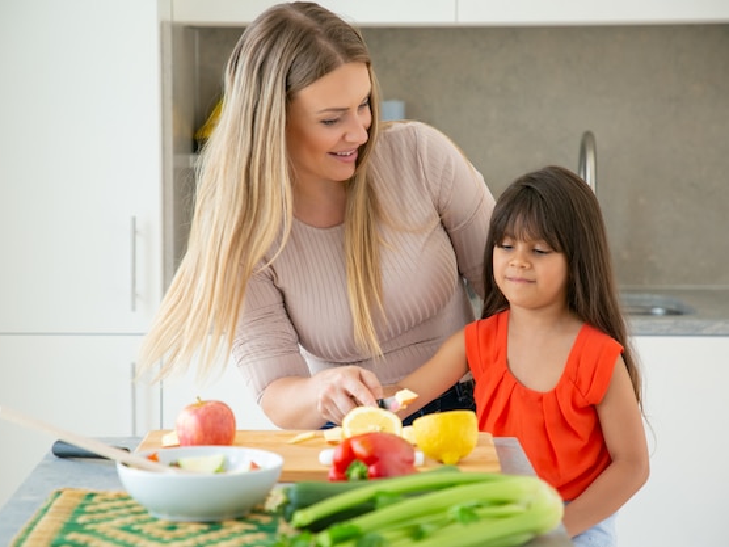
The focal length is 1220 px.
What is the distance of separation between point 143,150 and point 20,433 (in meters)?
0.79

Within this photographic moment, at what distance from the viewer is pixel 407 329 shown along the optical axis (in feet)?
6.89

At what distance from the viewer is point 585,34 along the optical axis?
3.50m

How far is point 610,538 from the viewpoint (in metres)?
1.81

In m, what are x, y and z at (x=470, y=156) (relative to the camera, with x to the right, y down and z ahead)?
(0.31, -0.34, 3.57)

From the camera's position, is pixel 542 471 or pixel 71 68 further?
pixel 71 68

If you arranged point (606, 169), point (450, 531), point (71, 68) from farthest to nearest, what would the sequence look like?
point (606, 169) > point (71, 68) > point (450, 531)

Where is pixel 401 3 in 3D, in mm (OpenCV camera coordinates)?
(96, -691, 3119)

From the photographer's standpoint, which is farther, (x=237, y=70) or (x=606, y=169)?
(x=606, y=169)

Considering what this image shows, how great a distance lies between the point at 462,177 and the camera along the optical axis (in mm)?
2089

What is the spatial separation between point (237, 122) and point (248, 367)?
1.31ft

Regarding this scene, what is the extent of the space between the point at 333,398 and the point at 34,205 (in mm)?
1605

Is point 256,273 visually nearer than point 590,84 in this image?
Yes

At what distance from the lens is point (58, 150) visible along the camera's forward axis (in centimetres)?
301

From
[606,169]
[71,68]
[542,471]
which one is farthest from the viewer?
[606,169]

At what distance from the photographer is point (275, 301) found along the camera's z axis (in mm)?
2034

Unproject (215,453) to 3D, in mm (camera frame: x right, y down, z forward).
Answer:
(-160, 193, 1310)

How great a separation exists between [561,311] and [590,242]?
13 cm

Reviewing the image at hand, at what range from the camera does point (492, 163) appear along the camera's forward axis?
11.7 ft

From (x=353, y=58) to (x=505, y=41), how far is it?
1.72m

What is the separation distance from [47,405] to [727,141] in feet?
6.64

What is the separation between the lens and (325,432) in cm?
154

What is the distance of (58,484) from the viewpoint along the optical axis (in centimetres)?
141
